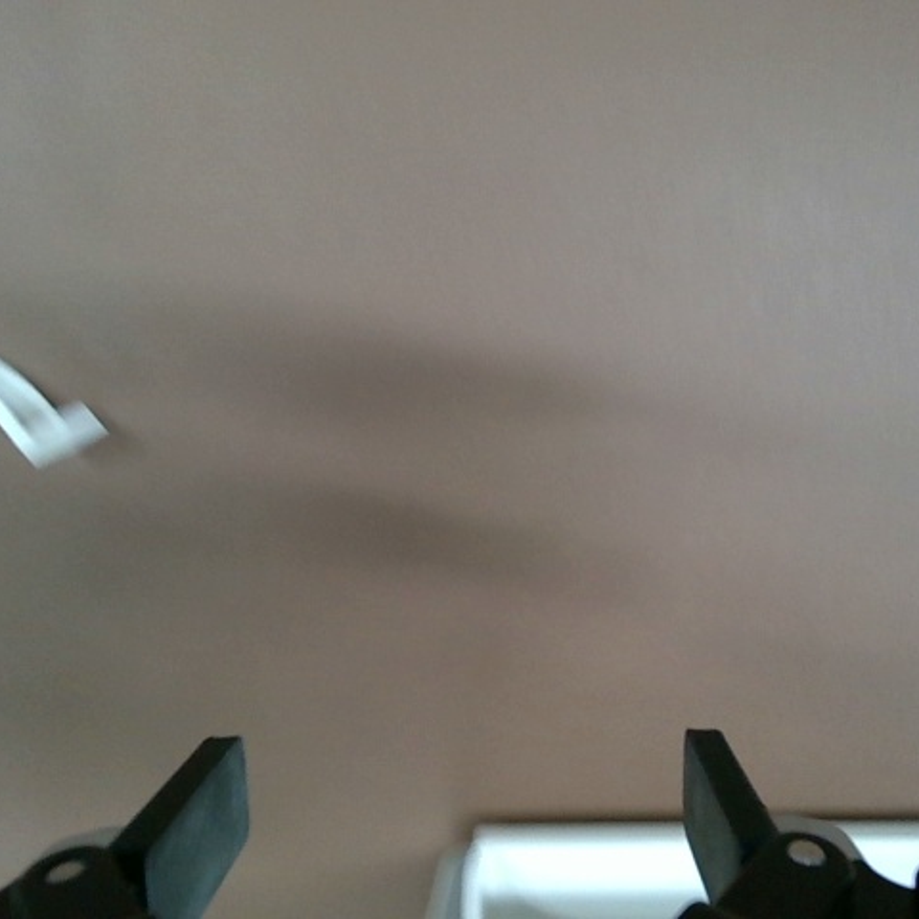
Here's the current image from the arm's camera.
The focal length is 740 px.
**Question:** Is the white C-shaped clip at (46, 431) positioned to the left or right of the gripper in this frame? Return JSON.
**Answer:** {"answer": "left"}

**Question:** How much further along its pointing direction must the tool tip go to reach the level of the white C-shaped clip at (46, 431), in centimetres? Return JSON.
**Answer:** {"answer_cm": 18}

